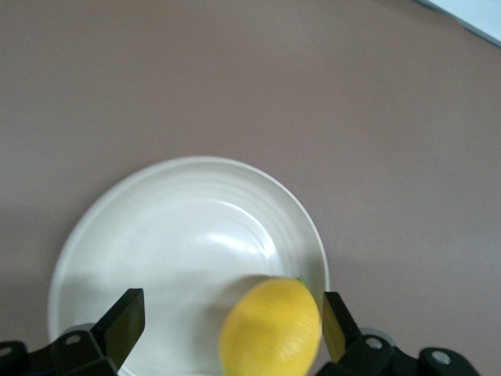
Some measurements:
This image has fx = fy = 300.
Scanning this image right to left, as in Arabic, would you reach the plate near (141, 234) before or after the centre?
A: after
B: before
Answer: A
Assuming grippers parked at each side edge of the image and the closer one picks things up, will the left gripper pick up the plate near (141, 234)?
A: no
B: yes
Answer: B
